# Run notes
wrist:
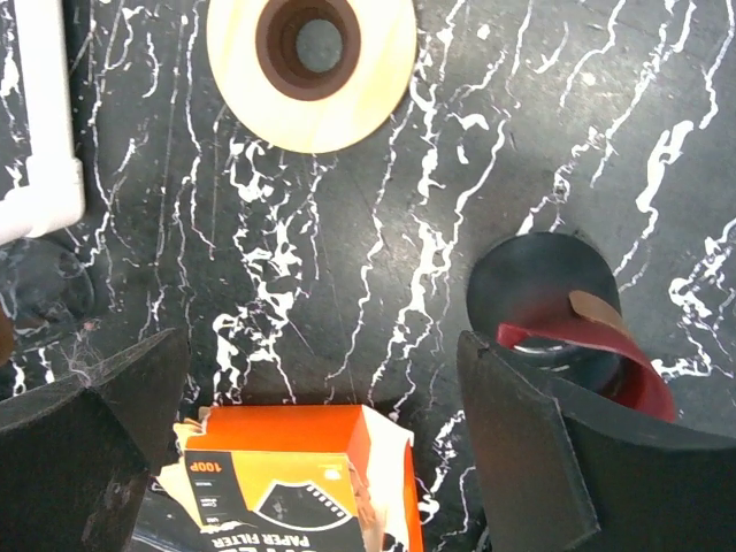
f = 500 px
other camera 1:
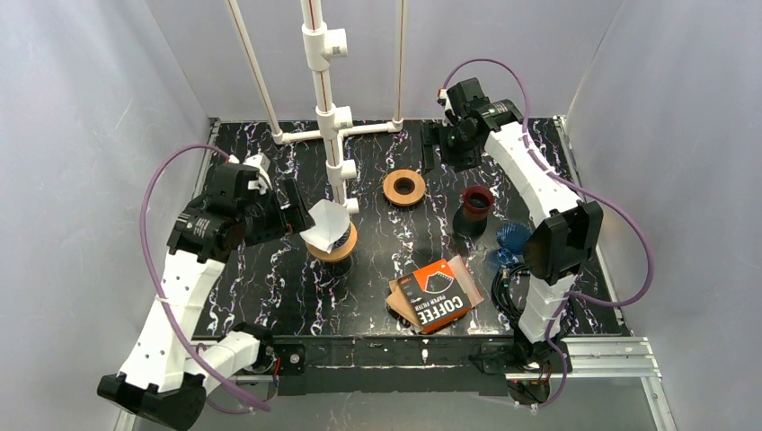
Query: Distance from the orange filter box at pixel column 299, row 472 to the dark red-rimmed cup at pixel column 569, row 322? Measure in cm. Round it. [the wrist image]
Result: 22
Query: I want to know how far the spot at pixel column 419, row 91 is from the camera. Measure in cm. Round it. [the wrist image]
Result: 30
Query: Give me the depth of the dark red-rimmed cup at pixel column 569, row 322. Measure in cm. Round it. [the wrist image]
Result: 23
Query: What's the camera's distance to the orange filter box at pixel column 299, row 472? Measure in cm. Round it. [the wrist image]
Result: 35
